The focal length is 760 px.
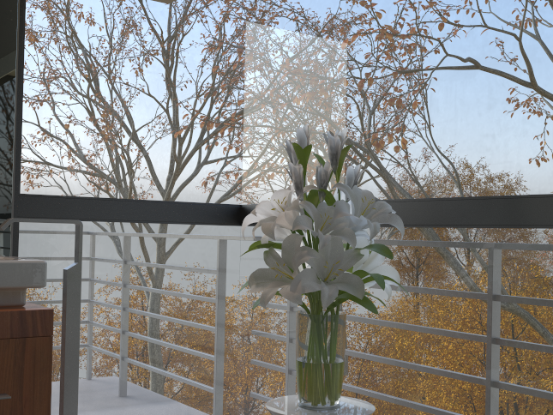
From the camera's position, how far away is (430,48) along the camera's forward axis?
181 inches

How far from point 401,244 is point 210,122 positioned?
8.76m

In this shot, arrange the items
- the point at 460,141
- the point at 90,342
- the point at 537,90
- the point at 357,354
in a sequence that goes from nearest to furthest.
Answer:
1. the point at 460,141
2. the point at 357,354
3. the point at 90,342
4. the point at 537,90

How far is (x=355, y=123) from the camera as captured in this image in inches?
199

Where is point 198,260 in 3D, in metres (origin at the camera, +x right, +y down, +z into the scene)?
(-0.60, 0.41, 5.84)

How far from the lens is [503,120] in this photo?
13.7 ft

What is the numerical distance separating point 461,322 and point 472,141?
35036 mm

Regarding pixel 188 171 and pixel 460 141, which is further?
pixel 188 171

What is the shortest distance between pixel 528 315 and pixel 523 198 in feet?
41.0

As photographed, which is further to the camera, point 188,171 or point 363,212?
point 188,171

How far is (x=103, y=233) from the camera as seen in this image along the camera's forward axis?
878 centimetres

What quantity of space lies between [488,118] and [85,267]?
112 inches

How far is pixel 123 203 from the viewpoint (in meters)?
3.03

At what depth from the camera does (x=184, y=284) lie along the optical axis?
5696mm

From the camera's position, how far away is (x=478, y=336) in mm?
5751

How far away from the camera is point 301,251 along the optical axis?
1968mm

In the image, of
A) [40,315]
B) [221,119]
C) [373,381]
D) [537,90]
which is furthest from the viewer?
[373,381]

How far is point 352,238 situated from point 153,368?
698 centimetres

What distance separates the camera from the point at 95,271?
17.4ft

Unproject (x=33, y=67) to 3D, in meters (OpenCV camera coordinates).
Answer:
(-1.67, -0.96, 5.26)

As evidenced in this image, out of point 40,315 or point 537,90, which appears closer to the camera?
point 40,315

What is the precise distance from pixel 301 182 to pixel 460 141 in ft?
8.32

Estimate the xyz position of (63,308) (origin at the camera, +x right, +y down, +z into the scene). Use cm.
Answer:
(-72, 34, 259)
